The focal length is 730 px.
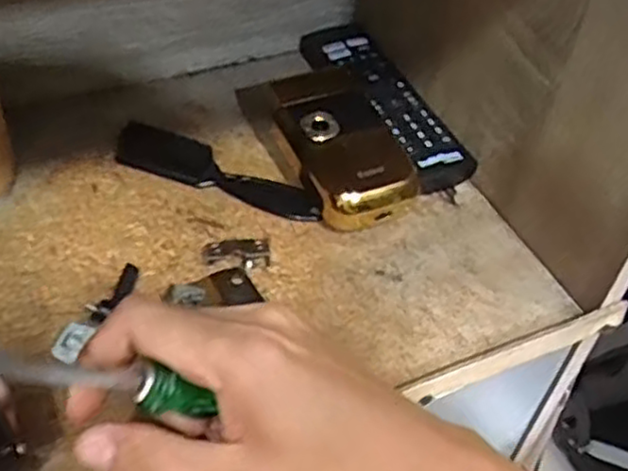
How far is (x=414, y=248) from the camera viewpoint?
430 millimetres

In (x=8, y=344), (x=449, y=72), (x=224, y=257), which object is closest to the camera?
(x=8, y=344)

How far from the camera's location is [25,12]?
1.528 feet

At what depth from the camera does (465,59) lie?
1.456 ft

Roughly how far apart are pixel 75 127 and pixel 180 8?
107 mm

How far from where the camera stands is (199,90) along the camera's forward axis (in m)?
0.522

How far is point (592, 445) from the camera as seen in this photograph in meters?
1.226

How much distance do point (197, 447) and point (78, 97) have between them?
1.056ft

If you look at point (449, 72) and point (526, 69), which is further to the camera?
point (449, 72)

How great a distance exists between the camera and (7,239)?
41.7cm

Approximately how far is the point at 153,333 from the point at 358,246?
187 millimetres

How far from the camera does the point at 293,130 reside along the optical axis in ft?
1.465

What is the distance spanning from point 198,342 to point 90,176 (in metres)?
0.232

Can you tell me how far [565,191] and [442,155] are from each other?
8.7cm

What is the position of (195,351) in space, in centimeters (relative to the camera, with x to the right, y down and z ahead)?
(-4.2, 4.1, 26.0)

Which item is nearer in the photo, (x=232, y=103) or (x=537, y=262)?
(x=537, y=262)

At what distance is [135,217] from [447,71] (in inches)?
8.43

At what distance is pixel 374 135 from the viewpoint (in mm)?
435

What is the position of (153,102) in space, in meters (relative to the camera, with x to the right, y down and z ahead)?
(-0.112, -0.093, 0.512)

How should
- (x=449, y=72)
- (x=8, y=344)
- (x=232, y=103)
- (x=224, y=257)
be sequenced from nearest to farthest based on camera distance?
(x=8, y=344) < (x=224, y=257) < (x=449, y=72) < (x=232, y=103)

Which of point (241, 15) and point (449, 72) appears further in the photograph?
point (241, 15)

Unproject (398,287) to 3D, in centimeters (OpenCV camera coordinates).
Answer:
(4.8, 2.9, 40.9)

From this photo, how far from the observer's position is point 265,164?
47.3 centimetres
